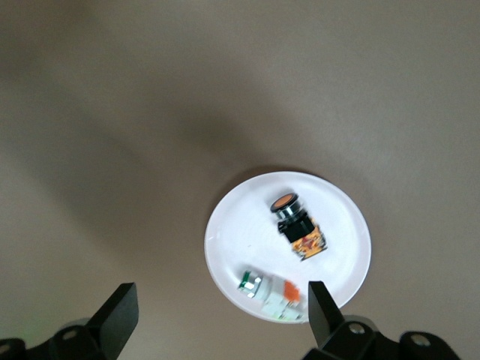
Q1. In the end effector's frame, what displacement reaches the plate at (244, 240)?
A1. The gripper should go 1.5 centimeters right, 2.4 centimeters down and 15.7 centimeters forward.

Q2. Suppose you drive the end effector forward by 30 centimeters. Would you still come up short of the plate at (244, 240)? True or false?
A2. false

